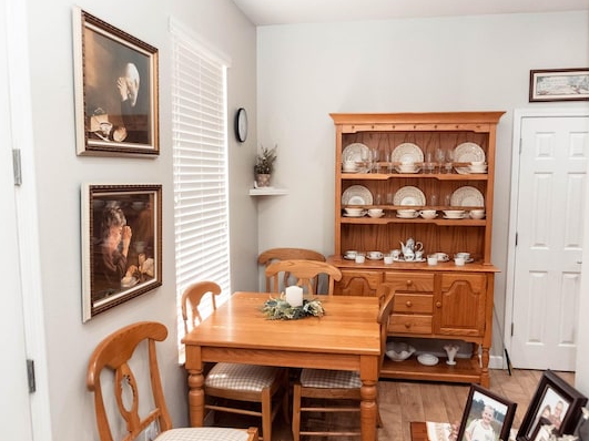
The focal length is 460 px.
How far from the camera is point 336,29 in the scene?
3.88 metres

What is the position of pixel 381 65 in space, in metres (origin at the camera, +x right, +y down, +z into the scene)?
(0.72, -1.28, 3.84)

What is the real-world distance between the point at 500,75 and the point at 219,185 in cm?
241

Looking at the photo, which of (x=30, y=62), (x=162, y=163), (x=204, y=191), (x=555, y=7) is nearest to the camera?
(x=30, y=62)

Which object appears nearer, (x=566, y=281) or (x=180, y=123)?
(x=180, y=123)

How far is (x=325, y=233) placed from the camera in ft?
13.3

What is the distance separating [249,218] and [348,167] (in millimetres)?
921

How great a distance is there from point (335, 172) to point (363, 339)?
1.75 metres

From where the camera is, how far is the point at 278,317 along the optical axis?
8.60ft

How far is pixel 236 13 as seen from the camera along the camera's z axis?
3464 mm

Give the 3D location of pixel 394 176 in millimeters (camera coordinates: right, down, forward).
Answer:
(775, -340, 3586)

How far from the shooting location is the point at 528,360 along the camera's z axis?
3.84 meters

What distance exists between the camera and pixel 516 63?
3.67m

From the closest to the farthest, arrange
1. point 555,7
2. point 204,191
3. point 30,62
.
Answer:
1. point 30,62
2. point 204,191
3. point 555,7

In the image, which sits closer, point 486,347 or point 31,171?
point 31,171

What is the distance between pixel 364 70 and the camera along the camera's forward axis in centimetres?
387

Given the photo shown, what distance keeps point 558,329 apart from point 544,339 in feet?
0.46

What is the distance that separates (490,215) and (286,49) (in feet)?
7.10

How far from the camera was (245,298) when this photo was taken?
3.06 metres

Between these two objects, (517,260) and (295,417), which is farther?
(517,260)

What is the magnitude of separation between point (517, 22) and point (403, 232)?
1.88 metres

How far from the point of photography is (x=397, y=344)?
12.8ft

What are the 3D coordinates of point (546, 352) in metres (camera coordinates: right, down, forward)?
(2.09, 1.10, 3.81)
